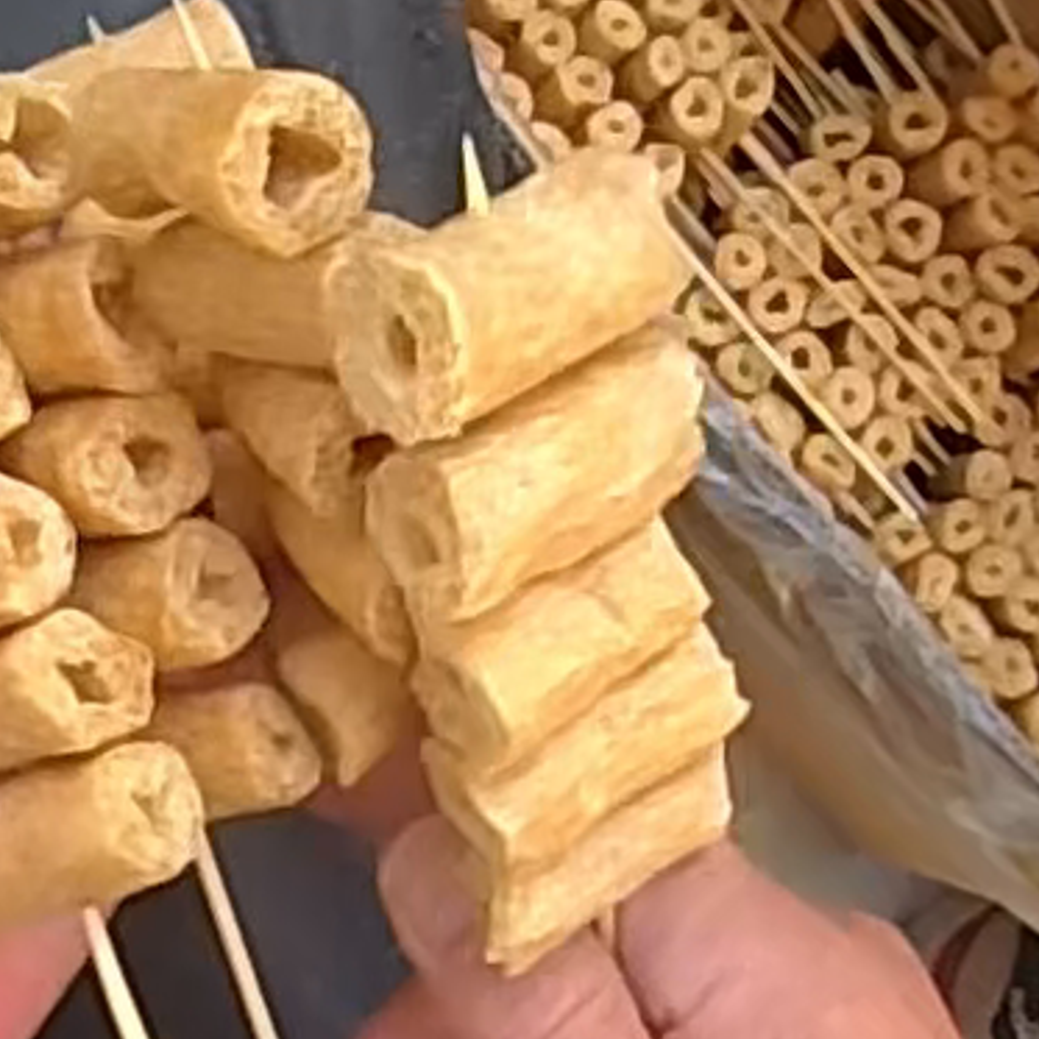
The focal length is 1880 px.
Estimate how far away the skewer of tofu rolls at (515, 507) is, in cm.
21.9
